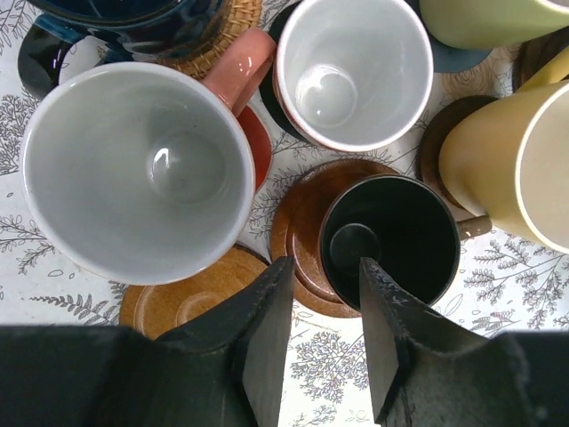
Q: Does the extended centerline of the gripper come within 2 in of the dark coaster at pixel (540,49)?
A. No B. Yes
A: A
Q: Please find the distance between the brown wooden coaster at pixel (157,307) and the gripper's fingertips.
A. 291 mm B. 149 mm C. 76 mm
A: B
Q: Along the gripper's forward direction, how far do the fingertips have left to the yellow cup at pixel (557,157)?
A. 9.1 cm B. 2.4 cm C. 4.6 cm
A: A
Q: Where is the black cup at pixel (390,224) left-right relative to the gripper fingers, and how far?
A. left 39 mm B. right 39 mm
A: B
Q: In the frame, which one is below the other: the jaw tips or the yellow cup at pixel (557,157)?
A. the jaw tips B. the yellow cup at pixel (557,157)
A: A
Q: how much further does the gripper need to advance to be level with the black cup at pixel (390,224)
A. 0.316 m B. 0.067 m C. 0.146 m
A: B
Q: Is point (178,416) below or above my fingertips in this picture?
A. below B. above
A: A
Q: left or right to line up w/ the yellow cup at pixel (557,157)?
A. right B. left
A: A
